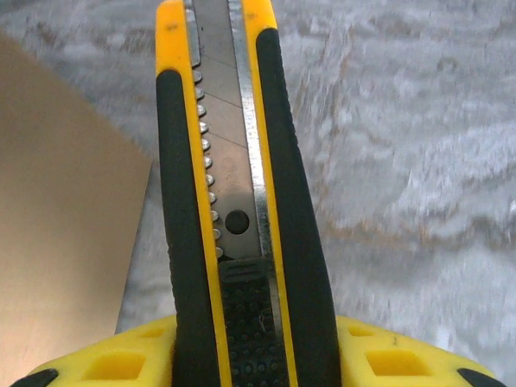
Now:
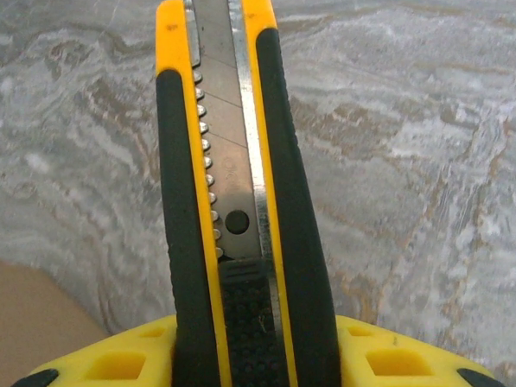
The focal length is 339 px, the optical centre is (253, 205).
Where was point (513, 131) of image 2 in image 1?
[357, 35]
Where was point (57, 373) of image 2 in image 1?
on the gripper
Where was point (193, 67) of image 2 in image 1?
moved
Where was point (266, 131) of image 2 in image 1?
moved
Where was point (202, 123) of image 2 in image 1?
moved
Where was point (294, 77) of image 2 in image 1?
hidden
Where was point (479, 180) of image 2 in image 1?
[333, 80]
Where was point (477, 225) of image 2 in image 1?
[334, 116]
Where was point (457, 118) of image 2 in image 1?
[312, 30]
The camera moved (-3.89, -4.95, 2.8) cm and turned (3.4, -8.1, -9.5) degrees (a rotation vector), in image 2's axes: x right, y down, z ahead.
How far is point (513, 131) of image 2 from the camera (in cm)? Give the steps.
Same point in image 1: (357, 35)
Lens distortion: small
With the camera's turn undone = (357, 35) rotated by (-3.4, 8.1, 9.5) degrees = (435, 74)
Parallax in x = 435 - 513 = -78 px
Pixels from centre = 435 - 253 = 182 px
Depth = (focal length · move right - pixels from centre · move ahead) / parallax = (339 · (-3.89) - 182 · 2.8) / (-78) = (-1318.71 - 509.6) / (-78) = -1828.31 / (-78) = 23.4 cm
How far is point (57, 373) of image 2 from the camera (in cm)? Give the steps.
Same point in image 1: it moves with the camera, so can't triangulate
Depth ≈ 6.5 cm
